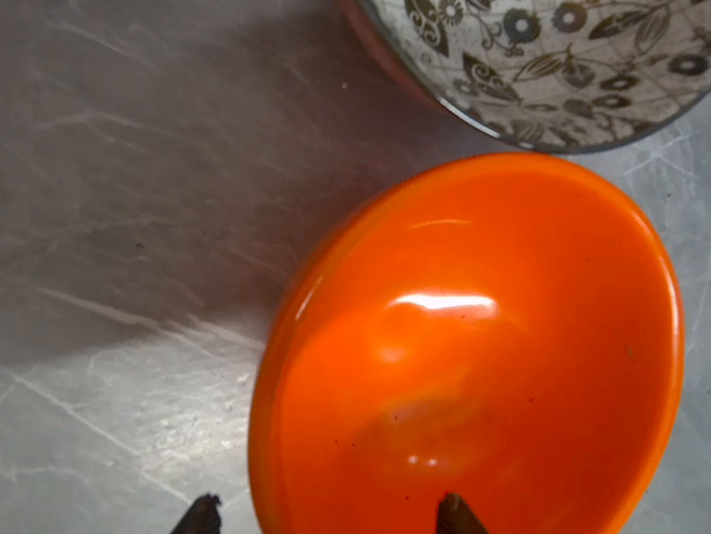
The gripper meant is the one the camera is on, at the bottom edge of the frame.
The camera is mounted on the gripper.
Determine whether the leaf-patterned bowl located at 561,8 is within 0.1 m of the end-effector fingertips.
a. No b. Yes
a.
Determine whether the orange bowl located at 473,357 is within 0.13 m of the end-effector fingertips.
a. Yes b. No
a.
